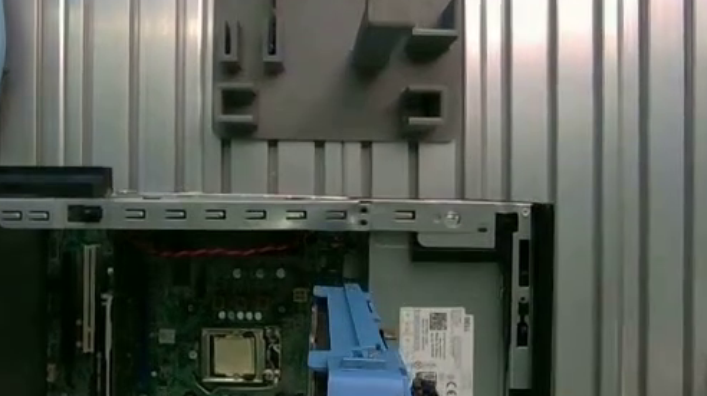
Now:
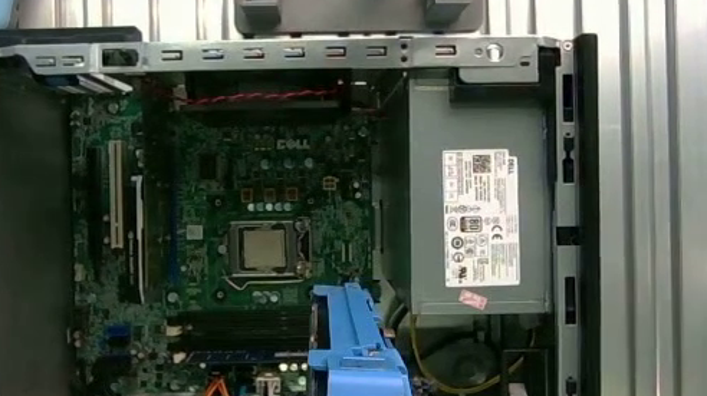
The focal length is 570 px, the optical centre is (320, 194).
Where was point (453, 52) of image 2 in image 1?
[412, 217]
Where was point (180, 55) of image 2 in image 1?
[143, 213]
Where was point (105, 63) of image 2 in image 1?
[70, 219]
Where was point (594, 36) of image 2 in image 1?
[550, 206]
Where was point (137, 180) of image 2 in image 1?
[107, 298]
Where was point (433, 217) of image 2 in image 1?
hidden
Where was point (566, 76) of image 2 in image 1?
[523, 242]
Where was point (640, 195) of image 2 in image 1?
[608, 308]
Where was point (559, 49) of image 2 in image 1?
[517, 215]
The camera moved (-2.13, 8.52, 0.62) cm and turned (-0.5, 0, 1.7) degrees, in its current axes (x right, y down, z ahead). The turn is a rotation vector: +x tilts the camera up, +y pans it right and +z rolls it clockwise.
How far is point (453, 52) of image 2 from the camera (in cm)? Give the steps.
Same point in image 1: (412, 217)
Lens distortion: small
Without the rotation = (412, 217) rotated by (0.5, 0, -1.7) degrees = (413, 209)
Parallax in y = 209 − 52 = 157 px
Pixels from centre = 209 − 194 = 15 px
Depth = (focal length × move down − pixels from centre × move ahead) ÷ parallax = (570 × 8.52 − 15 × 0.62) ÷ 157 = (4856.4 − 9.3) ÷ 157 = 4847.1 ÷ 157 = 30.9 cm
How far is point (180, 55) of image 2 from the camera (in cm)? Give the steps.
Same point in image 1: (143, 213)
Lens distortion: small
Without the rotation = (143, 213) rotated by (0.5, 0, -1.7) degrees = (144, 213)
Parallax in y = 213 − 55 = 158 px
Pixels from centre = 213 − 194 = 19 px
Depth = (focal length × move down − pixels from centre × move ahead) ÷ parallax = (570 × 8.52 − 19 × 0.62) ÷ 158 = (4856.4 − 11.78) ÷ 158 = 4844.62 ÷ 158 = 30.7 cm
